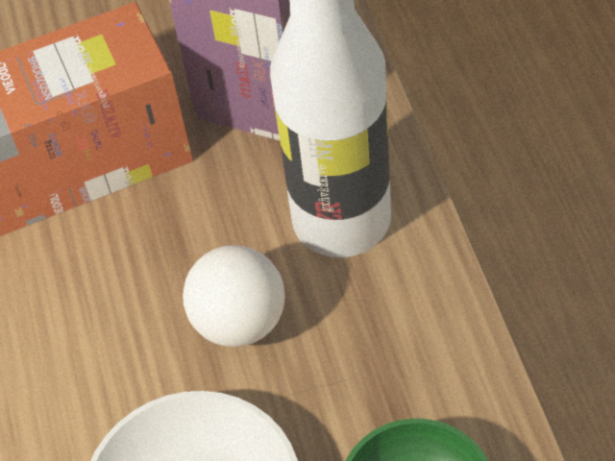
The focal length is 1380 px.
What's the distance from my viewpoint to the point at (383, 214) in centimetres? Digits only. 80.3
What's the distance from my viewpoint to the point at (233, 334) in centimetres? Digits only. 75.2
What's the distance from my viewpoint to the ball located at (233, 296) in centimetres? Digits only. 74.4
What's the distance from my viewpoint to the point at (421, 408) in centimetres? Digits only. 75.7
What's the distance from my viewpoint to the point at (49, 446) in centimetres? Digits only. 76.1
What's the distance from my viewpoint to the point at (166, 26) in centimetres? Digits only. 92.4
